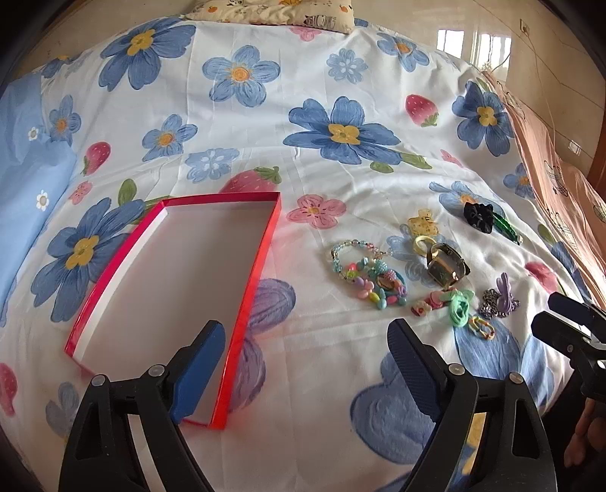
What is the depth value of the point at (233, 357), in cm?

~16.5 cm

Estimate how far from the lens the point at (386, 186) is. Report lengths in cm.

~37.0 cm

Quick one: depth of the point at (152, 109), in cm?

~38.5 cm

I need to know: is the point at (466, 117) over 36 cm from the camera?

yep

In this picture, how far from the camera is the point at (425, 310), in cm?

~20.3 cm

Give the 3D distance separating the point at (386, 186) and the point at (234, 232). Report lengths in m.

~0.258 m

